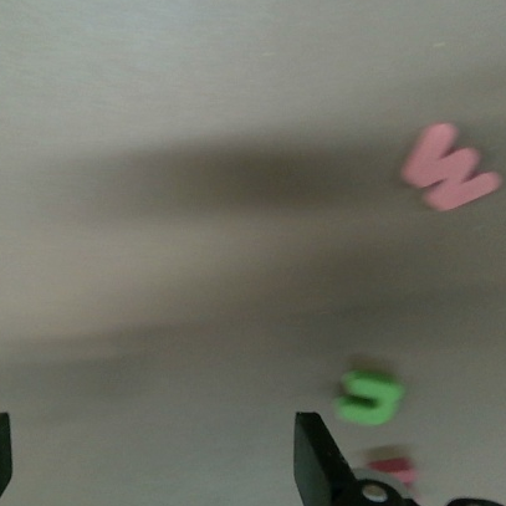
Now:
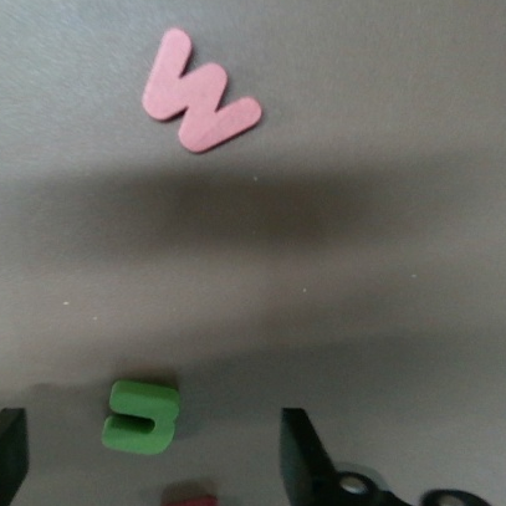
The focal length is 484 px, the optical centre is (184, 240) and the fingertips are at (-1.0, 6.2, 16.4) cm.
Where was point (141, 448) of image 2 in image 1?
[364, 420]
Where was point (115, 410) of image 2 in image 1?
[348, 392]
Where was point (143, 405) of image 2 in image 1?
[371, 390]
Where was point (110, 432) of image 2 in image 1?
[341, 407]
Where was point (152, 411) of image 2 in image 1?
[378, 394]
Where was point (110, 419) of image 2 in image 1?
[342, 398]
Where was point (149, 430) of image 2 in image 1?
[373, 408]
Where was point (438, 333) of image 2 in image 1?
out of view
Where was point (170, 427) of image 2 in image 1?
[391, 406]
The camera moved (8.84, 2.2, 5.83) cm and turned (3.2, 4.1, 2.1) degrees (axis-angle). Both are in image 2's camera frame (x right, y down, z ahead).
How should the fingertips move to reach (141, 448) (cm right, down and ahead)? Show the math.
In image 1: (364, 420)
Lens distortion: small
Corrected for the turn = (364, 420) rotated by (-3.2, -4.1, -2.1) degrees = (336, 440)
Disparity in x = 336 - 141 = 195 px
Pixels from centre = 336 - 184 = 152 px
Depth = (focal length · move right - pixels from centre · move ahead) / disparity = (484 · 8.84 - 152 · 5.83) / 195 = (4278.56 - 886.16) / 195 = 3392.4 / 195 = 17.4 cm
Right of the camera = (x - centre x) · depth / focal length = (141 - 184) · 17.4 / 484 = -1.5 cm
Down from the camera = (y - centre y) · depth / focal length = (448 - 240) · 17.4 / 484 = 7.5 cm
From the fingertips = (right, down, depth) - fingertips = (-1.5, 7.5, 17.4) - (-1.0, 6.2, 16.4) = (-0.5, 1.3, 1.0) cm
Between the fingers? maybe
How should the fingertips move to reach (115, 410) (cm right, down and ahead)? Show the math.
In image 1: (348, 392)
Lens distortion: small
Corrected for the turn = (348, 392) rotated by (-3.2, -4.1, -2.1) degrees = (319, 413)
Disparity in x = 319 - 115 = 204 px
Pixels from centre = 319 - 184 = 135 px
Depth = (focal length · move right - pixels from centre · move ahead) / disparity = (484 · 8.84 - 135 · 5.83) / 204 = (4278.56 - 787.05) / 204 = 3491.51 / 204 = 17.1 cm
Right of the camera = (x - centre x) · depth / focal length = (115 - 184) · 17.1 / 484 = -2.4 cm
Down from the camera = (y - centre y) · depth / focal length = (410 - 240) · 17.1 / 484 = 6.0 cm
From the fingertips = (right, down, depth) - fingertips = (-2.4, 6.0, 17.1) - (-1.0, 6.2, 16.4) = (-1.4, -0.2, 0.7) cm
Between the fingers? maybe
